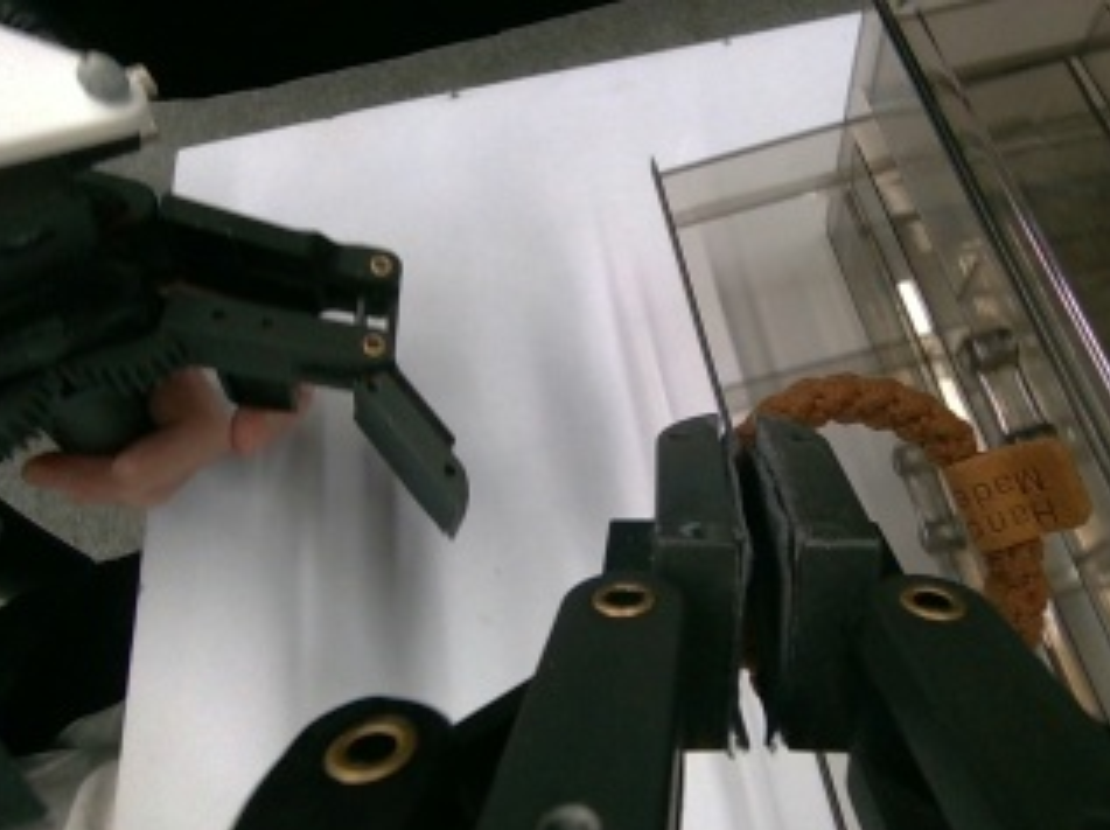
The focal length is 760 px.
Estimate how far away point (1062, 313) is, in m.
0.164
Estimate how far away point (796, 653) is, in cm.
7.4
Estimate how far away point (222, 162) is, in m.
0.341
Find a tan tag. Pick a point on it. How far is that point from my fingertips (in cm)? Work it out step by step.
Where the fingertips would meet: at (717, 464), depth ≈ 11.2 cm
Tan tag: at (1017, 485), depth ≈ 8.9 cm
Forward = object depth − fingertip depth = 8.9 − 11.2 = -2.3 cm
Right of the fingertips ≈ 3.3 cm
Down from the fingertips ≈ 0.1 cm
Straight-line distance = √(forward² + right² + down²) = √((-2.3)² + 3.3² + 0.1²) = 4.0 cm
